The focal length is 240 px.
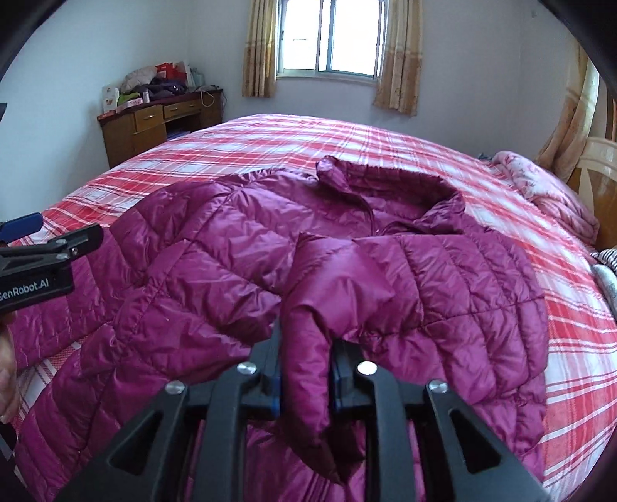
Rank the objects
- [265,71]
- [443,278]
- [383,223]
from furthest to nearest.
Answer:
[265,71], [383,223], [443,278]

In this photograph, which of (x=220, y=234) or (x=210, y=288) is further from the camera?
(x=220, y=234)

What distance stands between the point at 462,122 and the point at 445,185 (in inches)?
75.86

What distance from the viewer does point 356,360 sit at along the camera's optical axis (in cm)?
8.2

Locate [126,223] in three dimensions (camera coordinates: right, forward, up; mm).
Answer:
(-209, 226, 48)

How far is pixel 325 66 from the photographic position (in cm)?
158.3

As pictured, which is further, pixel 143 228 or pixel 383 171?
pixel 383 171

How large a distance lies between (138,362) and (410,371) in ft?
0.535

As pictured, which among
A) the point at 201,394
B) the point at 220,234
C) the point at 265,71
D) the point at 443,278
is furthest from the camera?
the point at 265,71

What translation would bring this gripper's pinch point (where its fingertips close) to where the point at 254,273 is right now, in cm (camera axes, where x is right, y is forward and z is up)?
(-3.7, 5.1, 2.8)

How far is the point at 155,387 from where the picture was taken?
0.107m

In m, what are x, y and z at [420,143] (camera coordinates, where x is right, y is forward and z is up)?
(0.541, 0.875, 0.544)

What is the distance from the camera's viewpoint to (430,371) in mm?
106

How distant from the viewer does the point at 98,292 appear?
170mm

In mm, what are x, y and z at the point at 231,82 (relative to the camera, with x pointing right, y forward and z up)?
(-708, 1812, 1838)

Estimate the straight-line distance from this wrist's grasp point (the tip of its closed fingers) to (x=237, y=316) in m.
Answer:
0.049

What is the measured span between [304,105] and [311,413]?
2.310m

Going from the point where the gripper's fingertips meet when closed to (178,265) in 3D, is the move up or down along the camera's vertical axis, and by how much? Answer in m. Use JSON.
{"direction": "up", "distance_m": 0.035}

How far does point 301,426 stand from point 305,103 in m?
2.312

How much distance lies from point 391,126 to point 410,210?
187.6cm

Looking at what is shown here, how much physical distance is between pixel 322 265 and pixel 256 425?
0.092 m

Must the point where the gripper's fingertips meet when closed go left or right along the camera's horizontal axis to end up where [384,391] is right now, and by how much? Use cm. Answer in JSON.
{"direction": "right", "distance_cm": 2.5}

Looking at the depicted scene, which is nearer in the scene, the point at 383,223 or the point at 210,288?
the point at 210,288

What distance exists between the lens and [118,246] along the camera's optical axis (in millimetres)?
202

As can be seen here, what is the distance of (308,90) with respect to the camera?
5.647 ft

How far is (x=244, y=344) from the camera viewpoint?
0.461 feet

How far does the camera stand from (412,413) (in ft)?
0.199
